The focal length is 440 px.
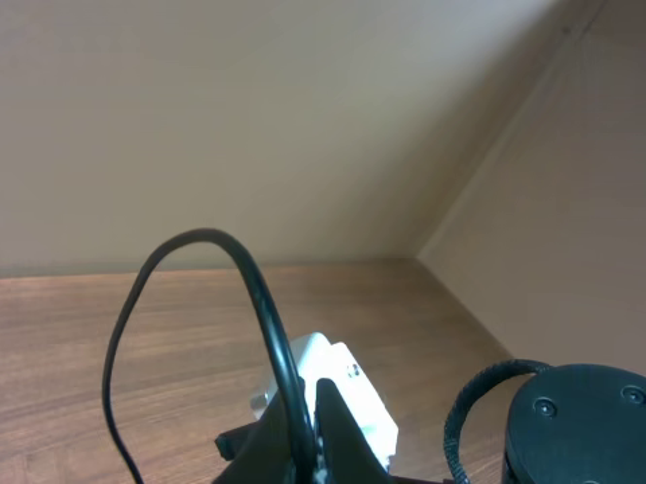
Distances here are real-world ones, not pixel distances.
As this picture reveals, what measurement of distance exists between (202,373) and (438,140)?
66.4 cm

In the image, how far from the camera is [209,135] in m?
0.65

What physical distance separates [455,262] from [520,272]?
173 mm

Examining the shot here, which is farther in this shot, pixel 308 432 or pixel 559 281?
pixel 559 281

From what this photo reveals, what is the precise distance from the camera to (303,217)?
0.88 meters

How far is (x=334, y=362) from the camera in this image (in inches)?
6.97

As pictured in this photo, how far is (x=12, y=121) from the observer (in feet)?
1.65

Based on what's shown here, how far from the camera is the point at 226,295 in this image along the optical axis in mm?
781

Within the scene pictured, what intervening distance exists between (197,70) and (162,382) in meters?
0.42

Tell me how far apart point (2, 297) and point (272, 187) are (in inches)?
17.38

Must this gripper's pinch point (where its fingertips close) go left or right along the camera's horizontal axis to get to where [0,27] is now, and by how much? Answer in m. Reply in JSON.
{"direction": "left", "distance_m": 0.330}

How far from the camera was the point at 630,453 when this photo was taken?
122 millimetres

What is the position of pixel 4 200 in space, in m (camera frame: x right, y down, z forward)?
(-0.417, -0.054, 0.558)

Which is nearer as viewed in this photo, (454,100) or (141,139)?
(141,139)

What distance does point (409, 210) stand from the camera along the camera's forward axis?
106.0 cm

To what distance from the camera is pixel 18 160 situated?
0.53m

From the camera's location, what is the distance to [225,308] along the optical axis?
755 mm

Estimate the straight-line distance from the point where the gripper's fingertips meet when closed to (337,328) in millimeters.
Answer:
753

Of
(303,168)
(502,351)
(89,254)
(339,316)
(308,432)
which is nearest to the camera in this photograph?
(308,432)

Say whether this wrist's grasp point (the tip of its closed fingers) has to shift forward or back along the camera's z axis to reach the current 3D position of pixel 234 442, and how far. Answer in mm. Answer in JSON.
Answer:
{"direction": "forward", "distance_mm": 162}

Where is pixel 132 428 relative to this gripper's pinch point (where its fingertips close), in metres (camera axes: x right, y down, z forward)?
(-0.231, 0.195, 0.432)

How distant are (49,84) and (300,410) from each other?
566 mm

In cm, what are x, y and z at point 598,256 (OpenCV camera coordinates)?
(56.0, 2.9, 89.4)

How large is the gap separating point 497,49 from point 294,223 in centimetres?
52.2

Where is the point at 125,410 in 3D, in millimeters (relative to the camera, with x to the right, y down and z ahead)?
(-248, 213, 540)

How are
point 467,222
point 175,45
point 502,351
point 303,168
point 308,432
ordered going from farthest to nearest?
point 467,222 > point 502,351 > point 303,168 > point 175,45 > point 308,432

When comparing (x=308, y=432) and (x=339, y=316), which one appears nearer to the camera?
(x=308, y=432)
